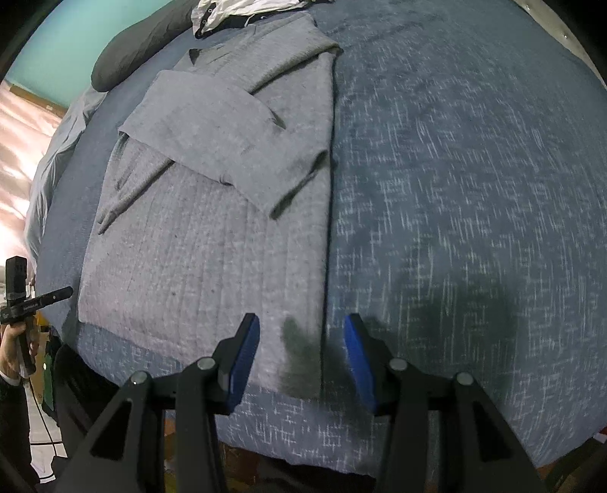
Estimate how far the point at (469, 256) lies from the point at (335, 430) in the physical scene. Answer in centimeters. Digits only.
14.8

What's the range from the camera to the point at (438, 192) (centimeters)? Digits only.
14.5

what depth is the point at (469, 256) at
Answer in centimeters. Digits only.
12.6

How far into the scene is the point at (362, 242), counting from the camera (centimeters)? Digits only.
15.6

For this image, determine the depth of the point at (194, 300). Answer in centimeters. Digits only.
18.2

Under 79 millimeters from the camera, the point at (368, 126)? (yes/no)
No

